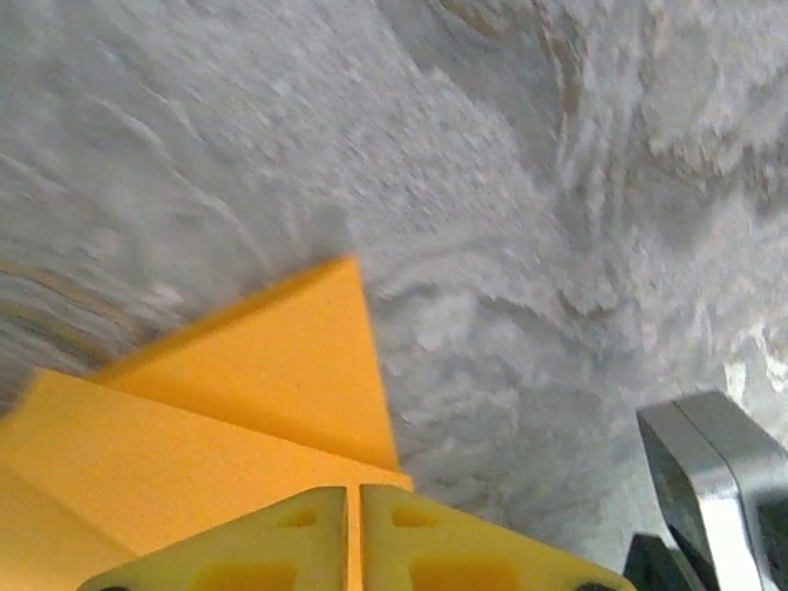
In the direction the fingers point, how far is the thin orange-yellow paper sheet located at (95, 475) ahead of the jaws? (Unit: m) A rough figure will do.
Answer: The forward offset of the thin orange-yellow paper sheet located at (95, 475) from the gripper's fingertips along the tool axis is 0.02 m.
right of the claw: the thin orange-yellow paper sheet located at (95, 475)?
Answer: Nope
